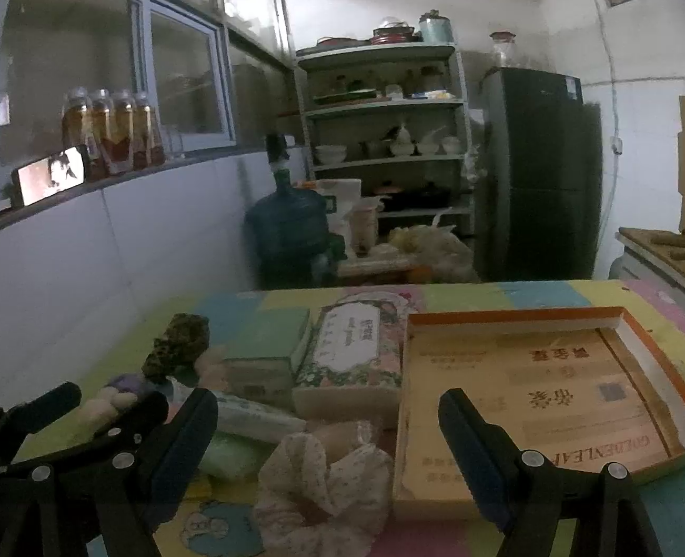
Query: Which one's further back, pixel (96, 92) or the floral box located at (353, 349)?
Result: Pixel (96, 92) is the more distant one.
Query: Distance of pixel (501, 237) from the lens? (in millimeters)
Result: Estimated at 1838 mm.
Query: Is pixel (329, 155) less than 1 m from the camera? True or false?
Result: False.
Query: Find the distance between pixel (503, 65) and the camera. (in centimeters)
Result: Pixel (503, 65) sits about 159.3 cm away.
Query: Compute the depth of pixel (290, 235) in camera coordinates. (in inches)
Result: 40.9 in, roughly.
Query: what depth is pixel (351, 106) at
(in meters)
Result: Pixel (351, 106) sits about 1.729 m away.
